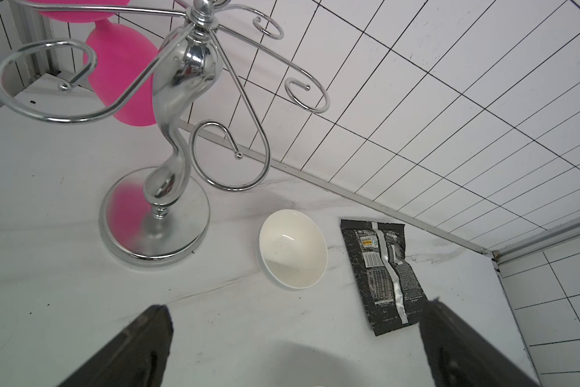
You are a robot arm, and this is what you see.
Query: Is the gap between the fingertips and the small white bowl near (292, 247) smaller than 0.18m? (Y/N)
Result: N
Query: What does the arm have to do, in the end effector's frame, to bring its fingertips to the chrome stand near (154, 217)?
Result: left 0.201m, down 0.155m, forward 0.254m
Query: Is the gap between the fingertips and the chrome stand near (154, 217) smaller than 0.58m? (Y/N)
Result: Y
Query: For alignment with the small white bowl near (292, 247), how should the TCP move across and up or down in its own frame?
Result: right 0.007m, down 0.242m
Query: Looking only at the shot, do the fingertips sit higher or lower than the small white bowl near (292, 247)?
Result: lower
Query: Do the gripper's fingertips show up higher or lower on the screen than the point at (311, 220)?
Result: lower
